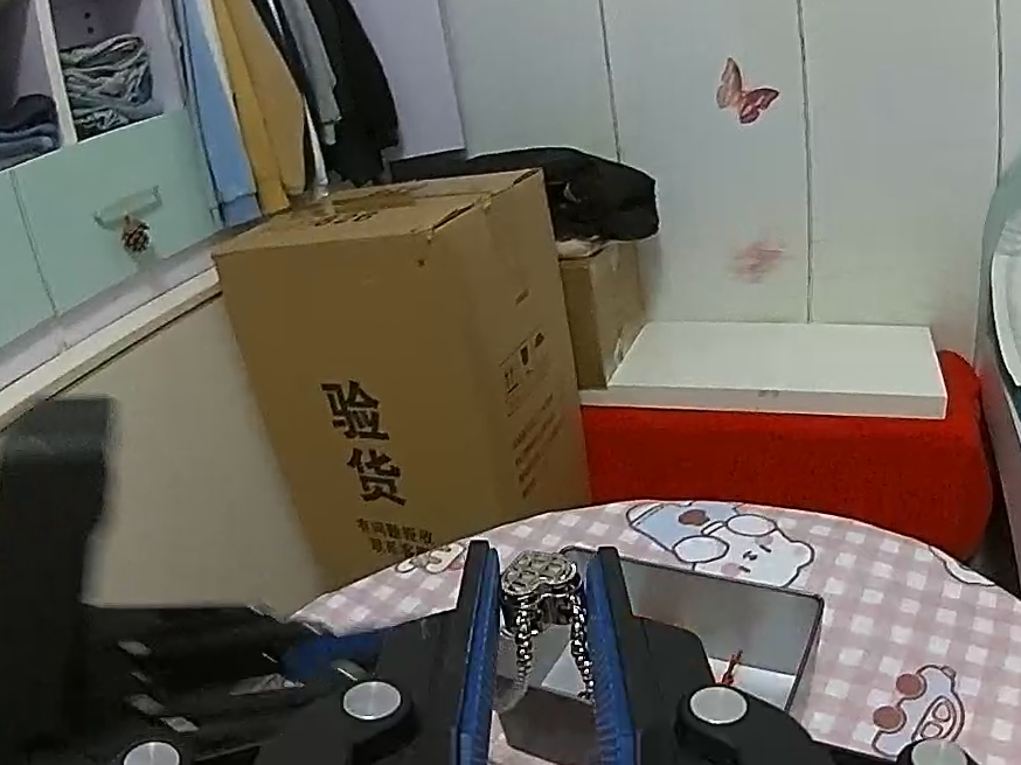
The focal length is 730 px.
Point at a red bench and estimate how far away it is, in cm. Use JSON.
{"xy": [775, 445], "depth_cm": 121.8}
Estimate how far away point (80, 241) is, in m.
0.925
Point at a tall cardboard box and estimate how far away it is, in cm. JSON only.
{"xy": [401, 375], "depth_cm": 99.3}
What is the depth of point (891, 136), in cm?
121.3
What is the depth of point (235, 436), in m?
1.131
